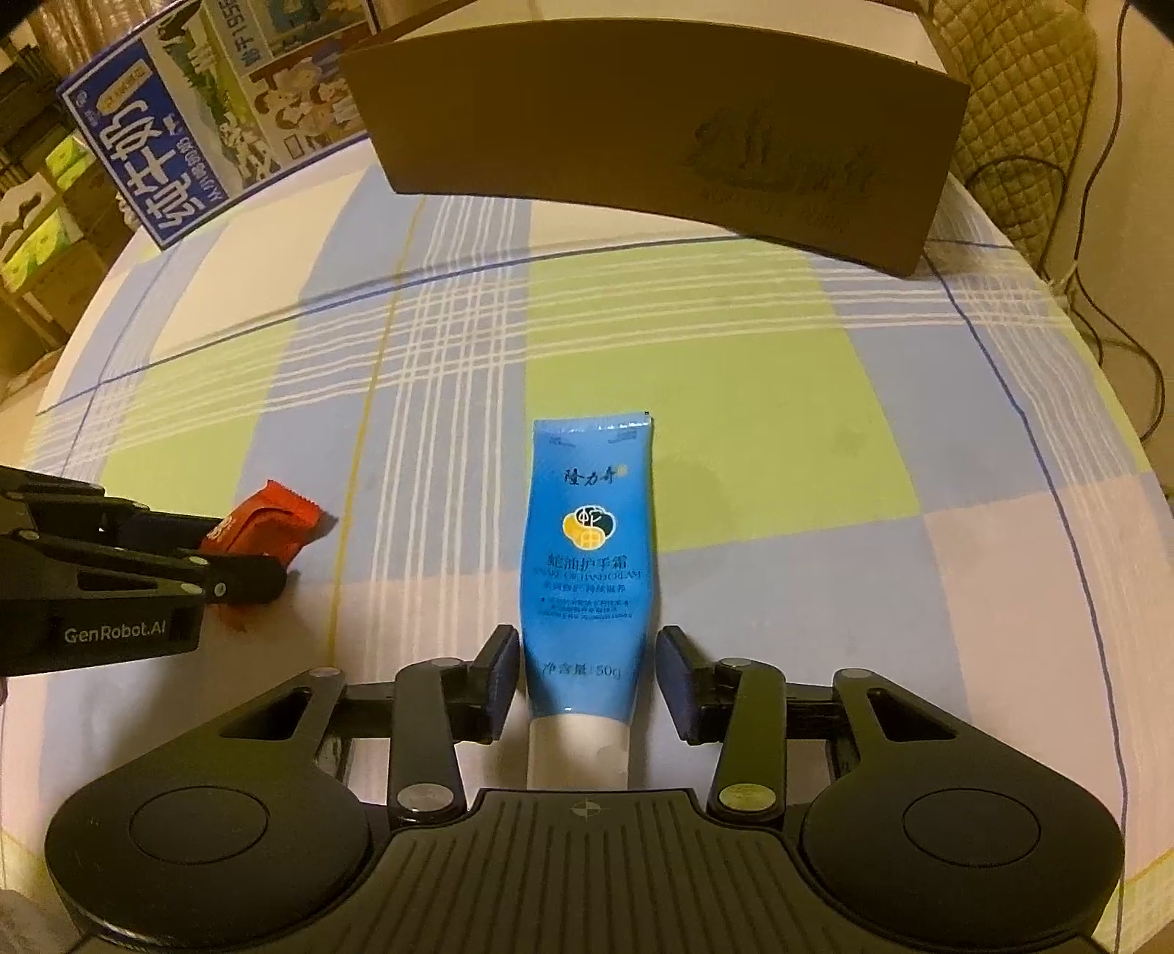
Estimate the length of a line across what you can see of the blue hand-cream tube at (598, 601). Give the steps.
Actual size ≈ 3.5 cm
Edges: (520, 601), (652, 601)
Apparent size = 652 - 520 = 132 px
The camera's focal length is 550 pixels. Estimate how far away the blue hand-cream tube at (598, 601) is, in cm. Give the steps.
Depth = focal length × actual size / apparent size = 550 × 3.5 / 132 = 14.6 cm
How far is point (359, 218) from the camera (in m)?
0.322
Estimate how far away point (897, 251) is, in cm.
22.6
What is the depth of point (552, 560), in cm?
15.1
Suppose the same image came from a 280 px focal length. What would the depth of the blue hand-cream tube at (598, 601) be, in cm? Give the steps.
Depth = focal length × actual size / apparent size = 280 × 3.5 / 132 = 7.4 cm
